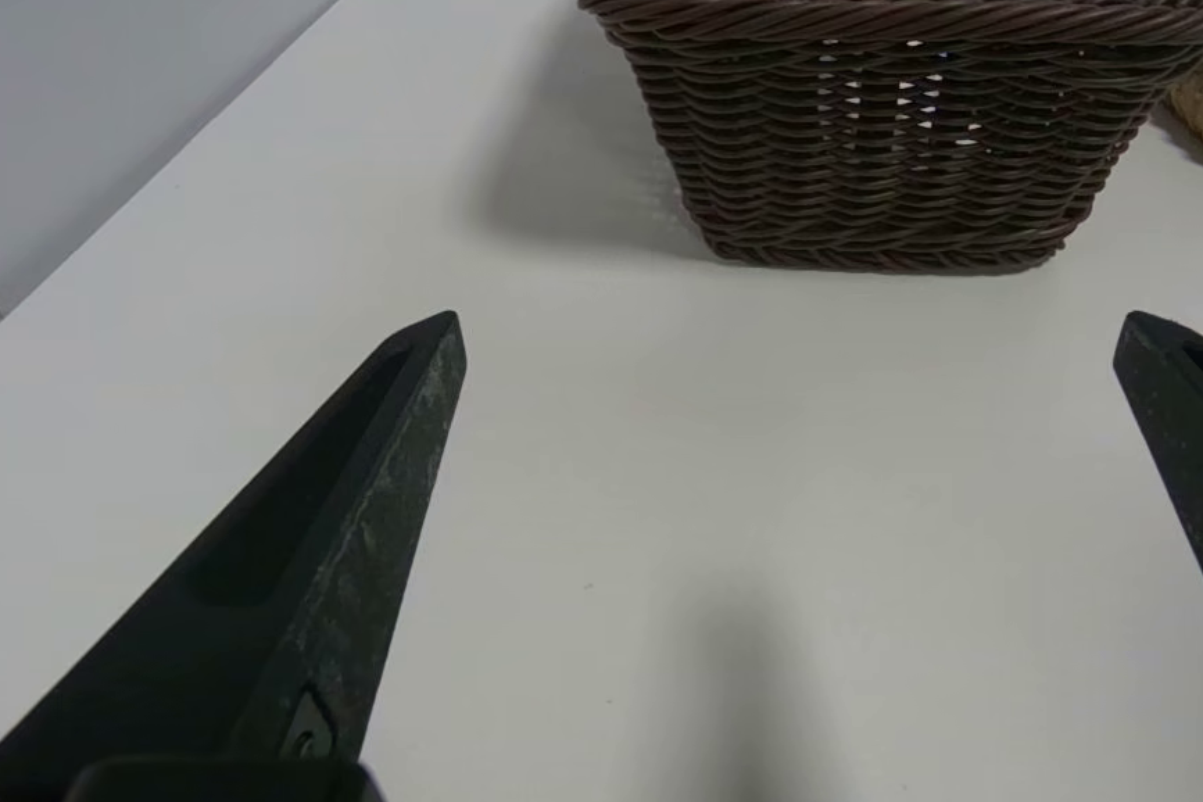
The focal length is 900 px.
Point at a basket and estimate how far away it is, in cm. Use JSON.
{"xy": [912, 114], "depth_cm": 27.1}
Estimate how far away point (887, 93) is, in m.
0.266
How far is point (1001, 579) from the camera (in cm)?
24.2
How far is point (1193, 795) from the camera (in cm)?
20.1
